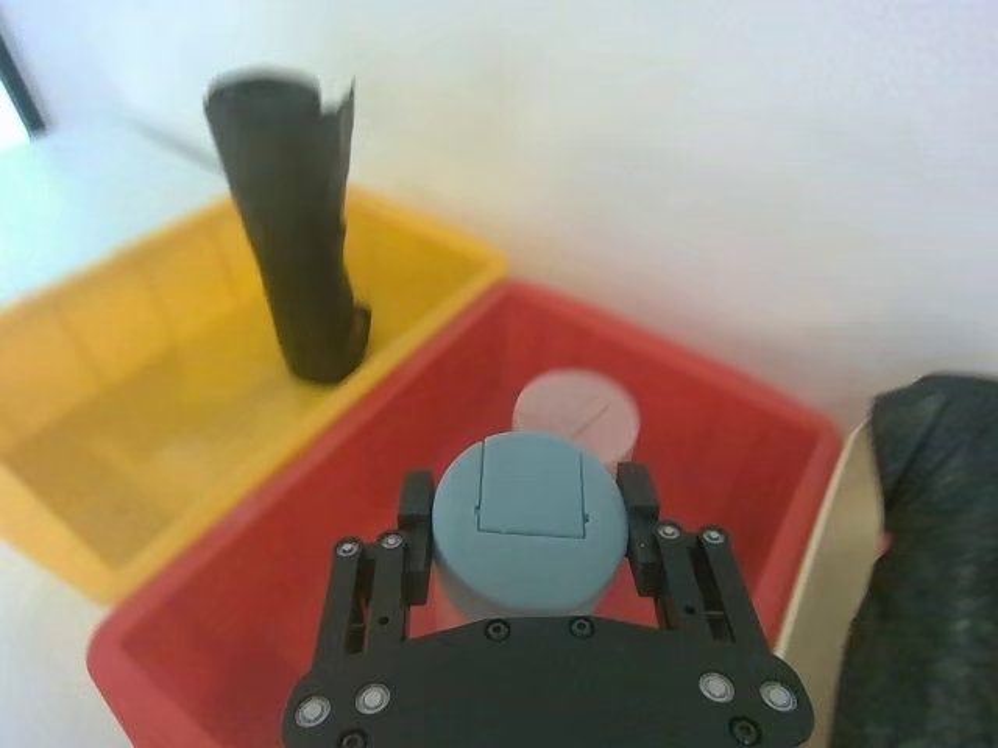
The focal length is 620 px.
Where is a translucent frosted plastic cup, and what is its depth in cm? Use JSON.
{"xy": [577, 413], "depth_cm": 23.6}
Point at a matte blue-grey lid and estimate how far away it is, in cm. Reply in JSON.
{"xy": [521, 510], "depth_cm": 15.3}
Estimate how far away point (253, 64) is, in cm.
42.4
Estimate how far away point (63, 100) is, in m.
0.647
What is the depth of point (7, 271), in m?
0.417
